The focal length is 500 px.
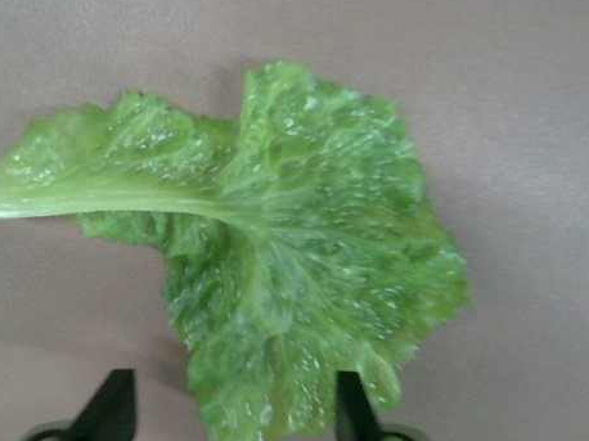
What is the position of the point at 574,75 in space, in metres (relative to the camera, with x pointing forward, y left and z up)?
(0.188, -0.102, 0.053)

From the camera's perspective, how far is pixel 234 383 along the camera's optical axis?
0.565ft

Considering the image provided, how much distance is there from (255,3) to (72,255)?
11.1 cm

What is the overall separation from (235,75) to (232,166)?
0.033m

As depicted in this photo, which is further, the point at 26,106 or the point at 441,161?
the point at 441,161

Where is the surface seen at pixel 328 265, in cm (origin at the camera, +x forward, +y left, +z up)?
(17.4, -1.2, -1.6)

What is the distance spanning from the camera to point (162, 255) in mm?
181

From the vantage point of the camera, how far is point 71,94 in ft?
0.545

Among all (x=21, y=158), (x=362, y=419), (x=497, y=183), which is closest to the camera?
(x=362, y=419)

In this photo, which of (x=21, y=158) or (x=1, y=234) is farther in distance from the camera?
(x=1, y=234)

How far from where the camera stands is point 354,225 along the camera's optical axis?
0.572ft

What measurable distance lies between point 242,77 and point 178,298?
8.3 cm

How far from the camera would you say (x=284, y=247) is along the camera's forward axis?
167 mm

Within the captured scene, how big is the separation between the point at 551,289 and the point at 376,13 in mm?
130

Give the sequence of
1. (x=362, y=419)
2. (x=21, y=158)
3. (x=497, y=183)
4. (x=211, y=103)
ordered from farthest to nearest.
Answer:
(x=497, y=183) > (x=211, y=103) > (x=21, y=158) > (x=362, y=419)

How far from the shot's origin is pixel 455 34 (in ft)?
0.587

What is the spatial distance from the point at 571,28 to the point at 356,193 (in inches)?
3.86

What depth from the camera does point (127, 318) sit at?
0.613 ft

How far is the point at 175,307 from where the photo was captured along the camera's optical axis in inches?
7.20

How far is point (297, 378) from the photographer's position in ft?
0.587

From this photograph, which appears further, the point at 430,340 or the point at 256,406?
the point at 430,340

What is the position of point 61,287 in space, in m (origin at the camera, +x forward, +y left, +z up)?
(0.181, 0.087, -0.025)

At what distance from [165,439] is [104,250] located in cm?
8.3
